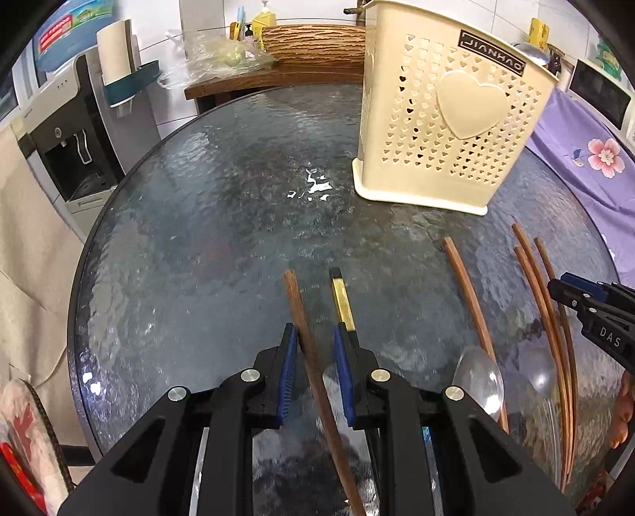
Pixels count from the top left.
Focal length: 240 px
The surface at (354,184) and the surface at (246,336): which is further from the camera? the surface at (354,184)
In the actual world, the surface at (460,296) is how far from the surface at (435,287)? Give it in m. 0.020 metres
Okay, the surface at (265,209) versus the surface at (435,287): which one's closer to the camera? the surface at (435,287)
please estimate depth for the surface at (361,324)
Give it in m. 0.138 metres
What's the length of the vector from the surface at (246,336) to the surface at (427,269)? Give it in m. 0.127 metres
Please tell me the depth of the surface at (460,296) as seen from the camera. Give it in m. 0.147 metres
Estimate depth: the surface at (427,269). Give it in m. 0.159 metres
